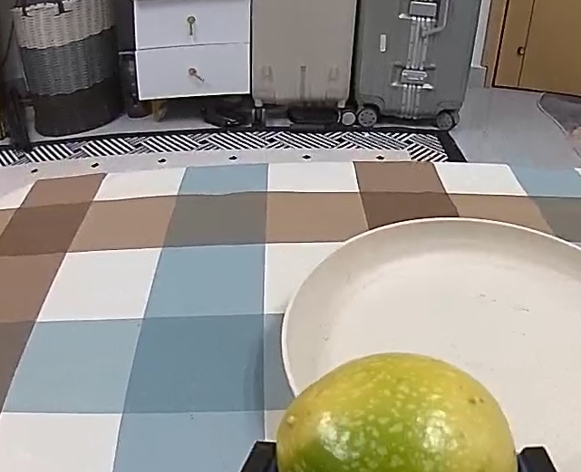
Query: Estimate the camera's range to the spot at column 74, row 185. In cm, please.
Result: 49.1 cm
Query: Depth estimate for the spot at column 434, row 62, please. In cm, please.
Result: 196.1 cm
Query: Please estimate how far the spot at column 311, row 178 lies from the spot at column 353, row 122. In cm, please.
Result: 161.1 cm
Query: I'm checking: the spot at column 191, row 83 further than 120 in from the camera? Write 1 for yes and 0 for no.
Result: 0
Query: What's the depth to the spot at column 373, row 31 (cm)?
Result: 190.4 cm
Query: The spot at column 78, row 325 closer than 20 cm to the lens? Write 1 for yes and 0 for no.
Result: 0
